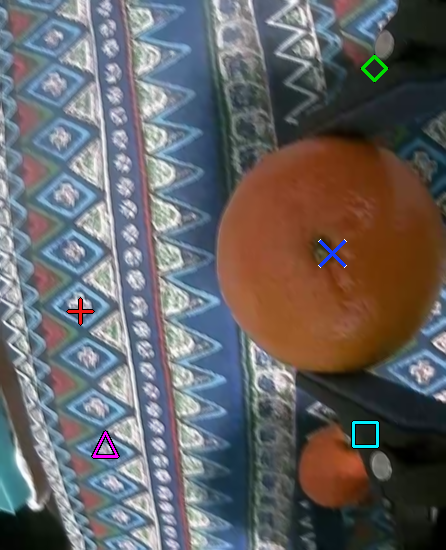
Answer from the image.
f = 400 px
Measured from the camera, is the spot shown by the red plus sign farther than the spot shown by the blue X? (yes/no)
Yes
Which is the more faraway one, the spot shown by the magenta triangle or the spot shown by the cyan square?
The spot shown by the magenta triangle
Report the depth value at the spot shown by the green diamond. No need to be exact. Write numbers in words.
Seven centimetres
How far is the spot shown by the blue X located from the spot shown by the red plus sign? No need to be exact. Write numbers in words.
Twenty centimetres
